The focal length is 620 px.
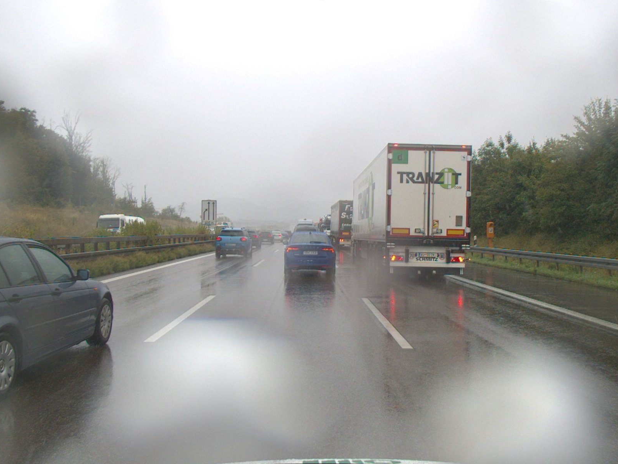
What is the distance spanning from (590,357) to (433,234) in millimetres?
11359

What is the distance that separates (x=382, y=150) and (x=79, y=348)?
12896 mm

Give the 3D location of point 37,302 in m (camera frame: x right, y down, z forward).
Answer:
(-2.71, 0.67, 6.28)

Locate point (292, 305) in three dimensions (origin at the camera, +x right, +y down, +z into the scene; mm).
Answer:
(-527, 2268, 20187)

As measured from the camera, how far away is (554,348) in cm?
837

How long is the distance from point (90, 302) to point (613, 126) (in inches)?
938

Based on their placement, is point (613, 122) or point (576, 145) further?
point (576, 145)

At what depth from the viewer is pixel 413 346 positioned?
828 centimetres

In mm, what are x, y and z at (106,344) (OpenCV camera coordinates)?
(-2615, 1386, 8099)

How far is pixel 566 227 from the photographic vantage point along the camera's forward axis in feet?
104

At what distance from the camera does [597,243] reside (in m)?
27.9

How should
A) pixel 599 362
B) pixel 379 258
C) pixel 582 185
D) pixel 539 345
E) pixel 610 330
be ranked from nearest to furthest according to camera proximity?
pixel 599 362 < pixel 539 345 < pixel 610 330 < pixel 379 258 < pixel 582 185

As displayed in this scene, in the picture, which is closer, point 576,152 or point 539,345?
point 539,345

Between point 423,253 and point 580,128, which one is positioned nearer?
point 423,253

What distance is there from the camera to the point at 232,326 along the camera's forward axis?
52.9 m

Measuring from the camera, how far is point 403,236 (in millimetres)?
18880

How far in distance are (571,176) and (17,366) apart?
99.1 feet

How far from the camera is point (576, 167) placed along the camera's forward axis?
30.7 meters

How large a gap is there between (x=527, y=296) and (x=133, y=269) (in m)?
15.2

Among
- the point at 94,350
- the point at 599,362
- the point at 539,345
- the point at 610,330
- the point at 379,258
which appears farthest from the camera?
the point at 379,258

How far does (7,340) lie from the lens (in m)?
5.53

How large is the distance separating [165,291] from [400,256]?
36671mm

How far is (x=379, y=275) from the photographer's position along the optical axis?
18.9 m
